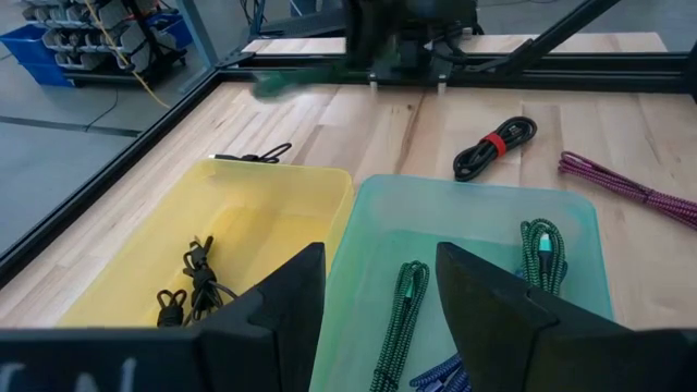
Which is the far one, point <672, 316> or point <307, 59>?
point <307, 59>
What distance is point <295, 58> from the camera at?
68.1 cm
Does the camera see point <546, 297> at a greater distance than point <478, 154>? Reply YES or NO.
NO
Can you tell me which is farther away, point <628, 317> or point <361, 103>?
point <361, 103>
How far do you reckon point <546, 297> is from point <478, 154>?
34.8 cm
